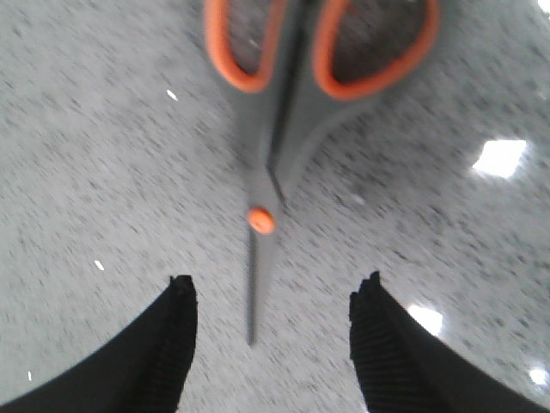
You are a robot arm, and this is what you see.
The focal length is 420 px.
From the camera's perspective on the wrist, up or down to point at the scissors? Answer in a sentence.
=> As shown by the wrist cam, the gripper reaches the scissors in aim by moving up.
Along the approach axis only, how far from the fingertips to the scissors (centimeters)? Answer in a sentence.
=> The along-axis distance from the fingertips to the scissors works out to 6.4 cm.
